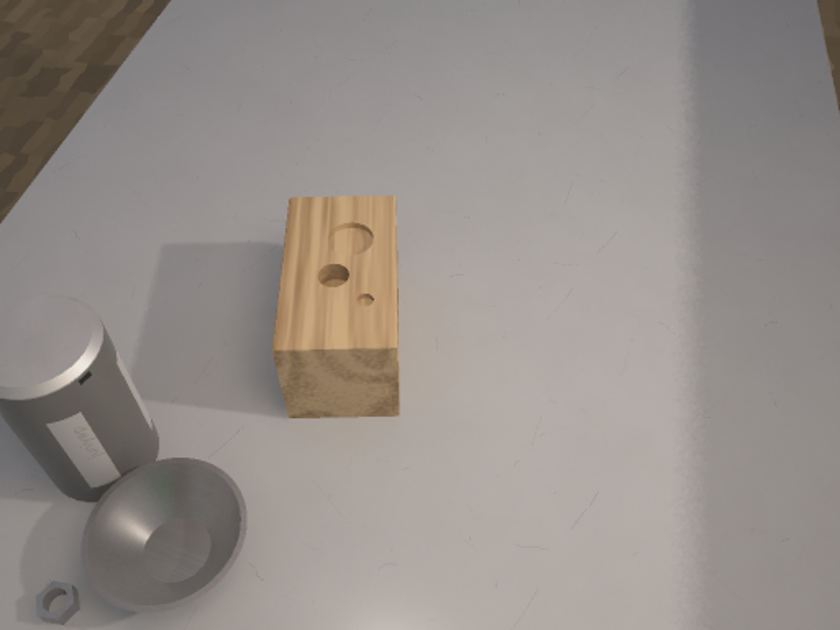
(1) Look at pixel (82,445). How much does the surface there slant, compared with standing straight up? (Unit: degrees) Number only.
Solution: 0
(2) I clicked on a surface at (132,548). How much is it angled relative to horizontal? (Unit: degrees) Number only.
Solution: 47
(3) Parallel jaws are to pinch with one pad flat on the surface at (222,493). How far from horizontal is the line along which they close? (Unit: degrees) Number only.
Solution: 37
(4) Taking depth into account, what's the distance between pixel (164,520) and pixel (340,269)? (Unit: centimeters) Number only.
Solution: 18
